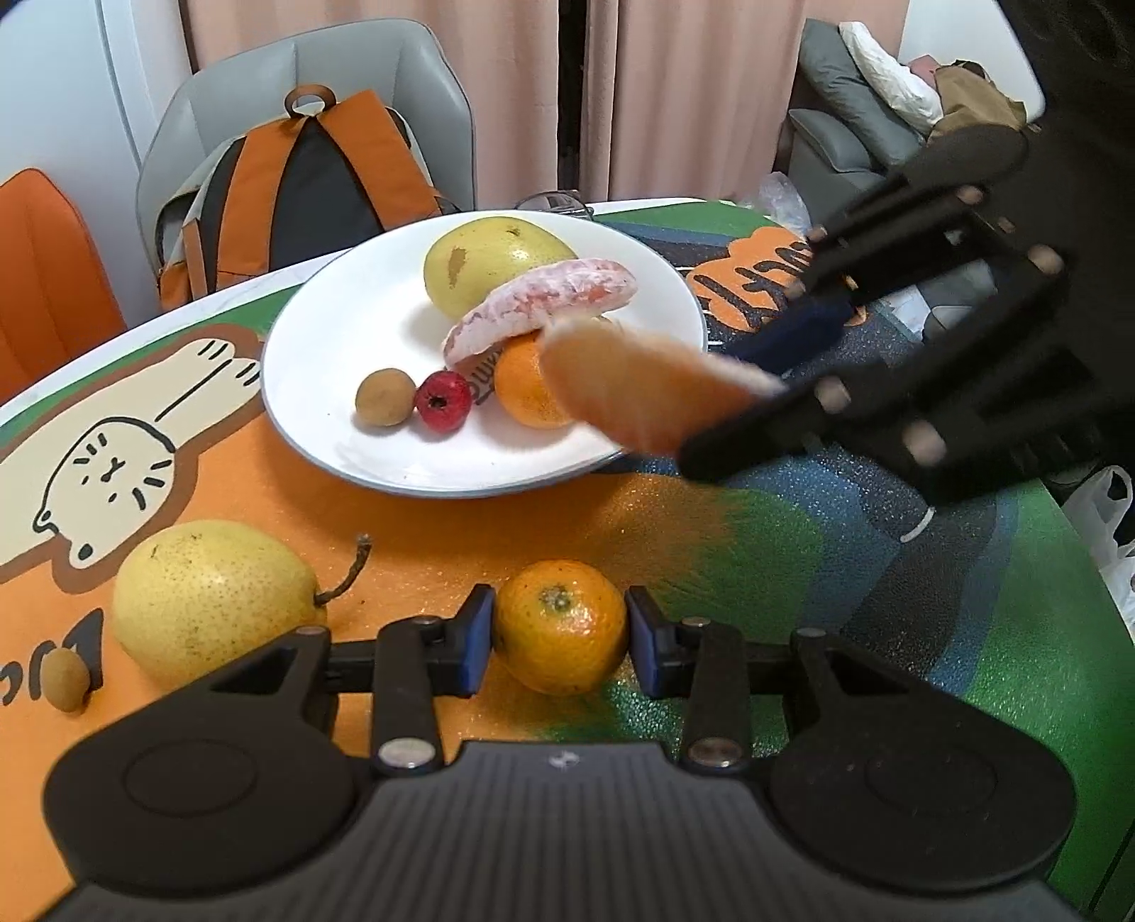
<question>In this photo, with respect to the red fruit located at (442, 400), does the yellow pear appear left or right?</question>
<answer>Left</answer>
<question>Would a 6 centimeters gap between the fingers be wide enough for the red fruit located at (442, 400)? (yes/no)</question>
<answer>Yes</answer>
<question>The backpack located at (306, 176) is the goal: which vertical direction on screen gets the white plate located at (341, 396) there?</question>
<answer>Up</answer>
<question>hey, quick one: if someone slid the red fruit located at (442, 400) over to the yellow pear, would it be getting closer to the camera or farther from it?</question>
<answer>Closer</answer>
<question>quick depth q: does the backpack located at (306, 176) need to go farther from the cam or closer to the cam to get to the white plate located at (341, 396)?</question>
<answer>Closer</answer>
<question>Should the white plate located at (341, 396) be slid right or left to be centred horizontally, assuming the camera doesn't move?</question>
<answer>Right</answer>
<question>In screen terms, is the red fruit located at (442, 400) up or down from the backpack located at (306, 176)?</question>
<answer>Down</answer>
